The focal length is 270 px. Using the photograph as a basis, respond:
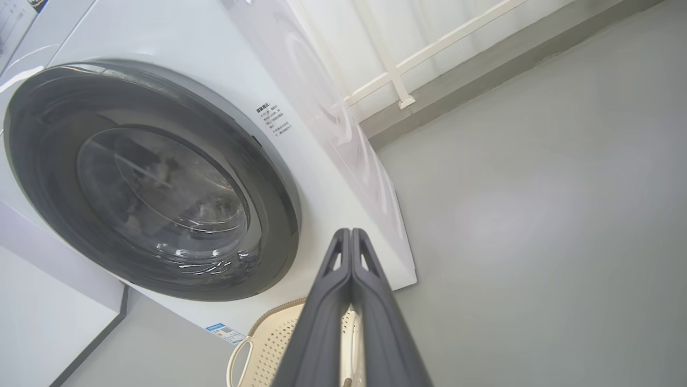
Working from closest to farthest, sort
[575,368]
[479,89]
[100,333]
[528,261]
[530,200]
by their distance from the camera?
[575,368] → [528,261] → [530,200] → [479,89] → [100,333]

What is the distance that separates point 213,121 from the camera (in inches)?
12.46

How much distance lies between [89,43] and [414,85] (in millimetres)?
1115

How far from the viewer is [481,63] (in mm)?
1020

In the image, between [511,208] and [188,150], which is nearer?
[188,150]

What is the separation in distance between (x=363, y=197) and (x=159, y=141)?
32.8cm

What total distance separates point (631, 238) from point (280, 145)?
22.99 inches

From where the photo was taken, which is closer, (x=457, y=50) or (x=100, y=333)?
(x=457, y=50)

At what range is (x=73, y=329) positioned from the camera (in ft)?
4.266

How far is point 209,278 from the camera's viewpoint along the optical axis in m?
0.516

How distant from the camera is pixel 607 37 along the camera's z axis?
2.669 ft

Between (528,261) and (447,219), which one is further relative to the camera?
(447,219)

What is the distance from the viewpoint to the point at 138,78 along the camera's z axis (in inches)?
11.33

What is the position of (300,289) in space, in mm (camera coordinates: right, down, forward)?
(-88, 214, 574)

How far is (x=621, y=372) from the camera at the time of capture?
301 millimetres

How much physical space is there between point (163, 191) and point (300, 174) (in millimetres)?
256

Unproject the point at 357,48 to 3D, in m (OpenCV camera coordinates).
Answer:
(0.065, -0.578, 1.048)

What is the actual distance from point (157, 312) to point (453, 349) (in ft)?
4.410

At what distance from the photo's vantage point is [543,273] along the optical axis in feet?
1.456

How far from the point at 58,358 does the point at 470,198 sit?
2.102 m

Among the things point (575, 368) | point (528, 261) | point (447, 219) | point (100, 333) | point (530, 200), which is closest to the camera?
point (575, 368)

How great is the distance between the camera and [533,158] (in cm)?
64.6

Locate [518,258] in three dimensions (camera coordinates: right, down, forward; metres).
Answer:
(0.337, 0.126, 0.489)
